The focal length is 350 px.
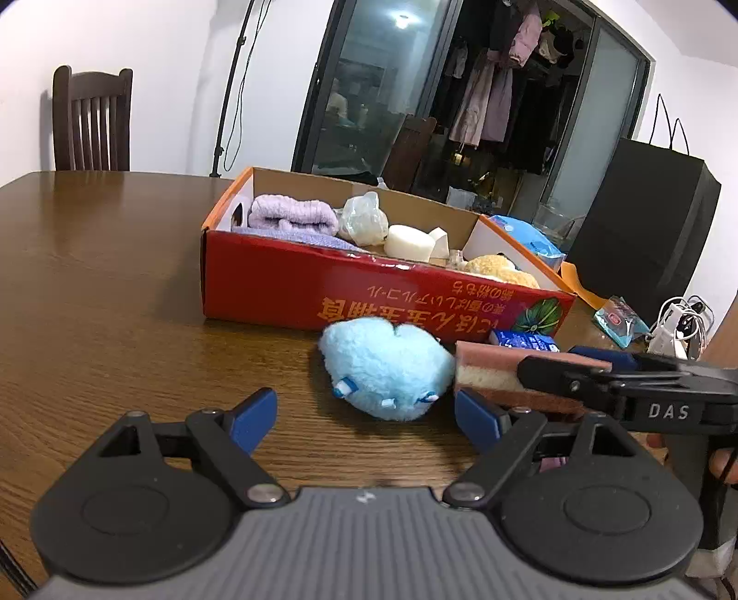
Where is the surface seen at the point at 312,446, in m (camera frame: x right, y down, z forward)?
(-0.030, 0.073, 0.174)

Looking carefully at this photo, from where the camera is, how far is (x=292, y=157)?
5.559 ft

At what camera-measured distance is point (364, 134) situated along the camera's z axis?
5.967 feet

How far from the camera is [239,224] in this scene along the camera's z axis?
12.73 inches

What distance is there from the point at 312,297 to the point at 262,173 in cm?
23.3

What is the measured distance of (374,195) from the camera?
1.289ft

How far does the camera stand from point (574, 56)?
2.010 metres

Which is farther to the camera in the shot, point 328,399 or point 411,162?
point 411,162

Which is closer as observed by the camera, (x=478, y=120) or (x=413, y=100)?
(x=413, y=100)

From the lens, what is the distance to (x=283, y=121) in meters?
1.549

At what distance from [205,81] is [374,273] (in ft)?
5.890

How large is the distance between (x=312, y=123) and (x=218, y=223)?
1.714 metres

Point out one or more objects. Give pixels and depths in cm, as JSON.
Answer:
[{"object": "fluffy light-blue plush toy", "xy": [385, 367], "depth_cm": 19.1}]

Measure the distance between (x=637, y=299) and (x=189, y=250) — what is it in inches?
25.71

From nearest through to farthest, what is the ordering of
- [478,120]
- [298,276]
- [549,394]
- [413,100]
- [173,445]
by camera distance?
[173,445]
[549,394]
[298,276]
[413,100]
[478,120]

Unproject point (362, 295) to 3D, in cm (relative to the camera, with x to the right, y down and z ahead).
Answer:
(-0.5, -1.0, 24.2)

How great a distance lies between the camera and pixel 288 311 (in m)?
0.241

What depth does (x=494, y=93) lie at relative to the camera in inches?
99.49
